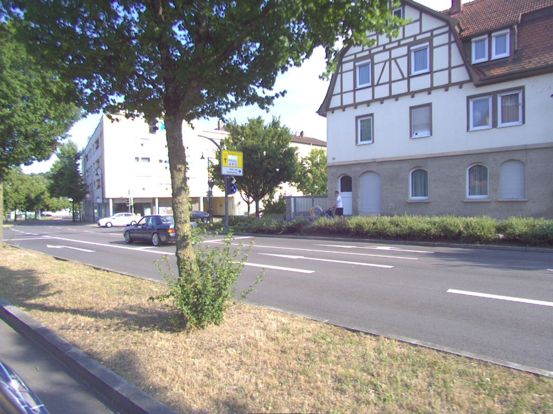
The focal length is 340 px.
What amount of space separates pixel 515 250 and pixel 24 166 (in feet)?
54.9

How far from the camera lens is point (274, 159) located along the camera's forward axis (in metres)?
25.5

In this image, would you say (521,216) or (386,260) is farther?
(521,216)

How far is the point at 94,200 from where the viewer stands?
54.1 m

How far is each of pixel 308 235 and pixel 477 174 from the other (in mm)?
8212

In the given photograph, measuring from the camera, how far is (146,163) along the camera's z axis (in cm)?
4477

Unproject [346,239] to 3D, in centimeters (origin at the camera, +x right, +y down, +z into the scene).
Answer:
(320, 142, 1559)

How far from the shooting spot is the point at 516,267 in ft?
27.4

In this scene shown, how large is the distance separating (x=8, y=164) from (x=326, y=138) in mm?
14720

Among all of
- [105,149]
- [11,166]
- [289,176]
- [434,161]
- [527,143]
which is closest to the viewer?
[11,166]

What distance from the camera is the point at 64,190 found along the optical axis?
53219 mm

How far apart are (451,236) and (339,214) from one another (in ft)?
20.7

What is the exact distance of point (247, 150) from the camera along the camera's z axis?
25.6 metres

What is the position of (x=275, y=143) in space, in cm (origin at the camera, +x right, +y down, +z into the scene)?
(-3, -507, 2835)

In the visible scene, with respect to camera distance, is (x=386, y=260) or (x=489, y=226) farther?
(x=489, y=226)

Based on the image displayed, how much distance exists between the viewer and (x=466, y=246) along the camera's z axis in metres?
12.1

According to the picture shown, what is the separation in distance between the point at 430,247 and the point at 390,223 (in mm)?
2361

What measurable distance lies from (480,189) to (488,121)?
2.94 metres

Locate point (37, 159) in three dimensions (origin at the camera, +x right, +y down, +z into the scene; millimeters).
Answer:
(-7877, -1513, 11502)

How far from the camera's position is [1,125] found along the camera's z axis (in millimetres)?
10578

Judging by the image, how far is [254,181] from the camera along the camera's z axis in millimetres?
30684

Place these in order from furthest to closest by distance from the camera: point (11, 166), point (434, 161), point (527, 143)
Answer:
point (434, 161) → point (527, 143) → point (11, 166)

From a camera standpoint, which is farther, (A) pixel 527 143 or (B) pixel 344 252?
(A) pixel 527 143
